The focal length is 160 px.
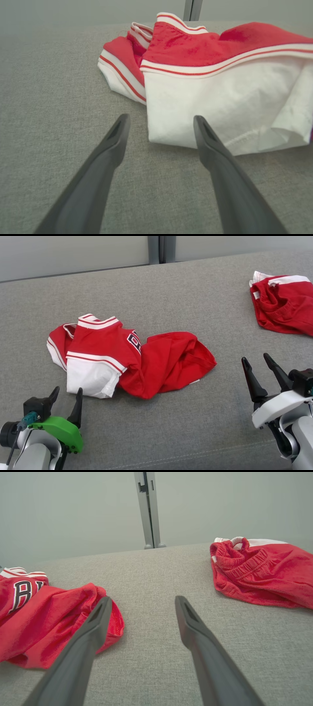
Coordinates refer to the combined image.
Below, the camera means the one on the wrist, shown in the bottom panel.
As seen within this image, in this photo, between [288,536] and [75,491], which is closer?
[75,491]

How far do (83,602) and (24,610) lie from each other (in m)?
0.074

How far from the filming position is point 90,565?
397mm

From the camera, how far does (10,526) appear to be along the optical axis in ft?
2.446

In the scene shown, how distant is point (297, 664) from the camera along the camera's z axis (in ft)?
0.571

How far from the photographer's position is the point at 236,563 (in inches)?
9.76

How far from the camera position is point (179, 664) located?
0.596 ft

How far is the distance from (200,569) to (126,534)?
21.67 inches

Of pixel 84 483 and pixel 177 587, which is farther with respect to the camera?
pixel 84 483

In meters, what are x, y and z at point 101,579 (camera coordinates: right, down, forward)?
(-0.116, -0.021, 0.327)

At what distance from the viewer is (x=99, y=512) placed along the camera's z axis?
70.6cm

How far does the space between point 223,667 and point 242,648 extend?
146 millimetres

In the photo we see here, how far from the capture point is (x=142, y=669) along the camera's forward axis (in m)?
0.181

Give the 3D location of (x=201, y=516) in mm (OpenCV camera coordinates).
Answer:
(193, -311, 709)

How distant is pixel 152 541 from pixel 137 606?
59.6cm

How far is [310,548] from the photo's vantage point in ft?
1.228

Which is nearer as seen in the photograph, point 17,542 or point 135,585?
point 135,585
